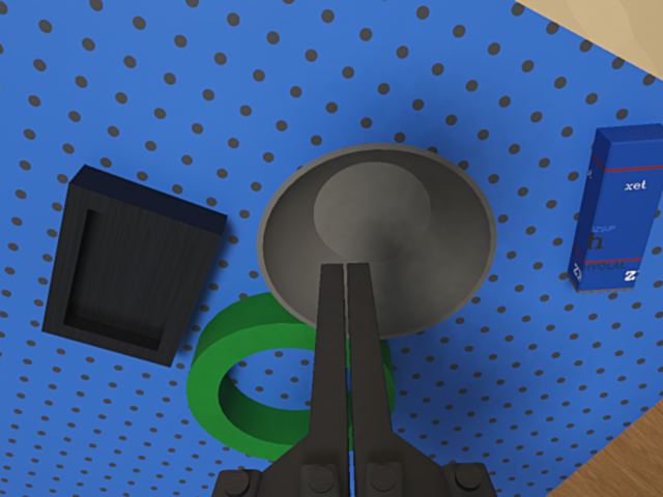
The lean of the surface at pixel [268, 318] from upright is 0 degrees.
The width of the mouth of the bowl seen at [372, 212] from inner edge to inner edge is 9.0 centimeters.
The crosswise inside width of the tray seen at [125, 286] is 4.6 centimeters.
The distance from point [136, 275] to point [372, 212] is 11.4 centimeters.
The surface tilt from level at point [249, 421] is 90 degrees.
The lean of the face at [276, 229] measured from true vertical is 31 degrees.
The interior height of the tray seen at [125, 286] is 0.8 centimeters.
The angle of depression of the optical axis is 55 degrees.
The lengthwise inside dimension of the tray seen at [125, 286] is 7.1 centimeters.
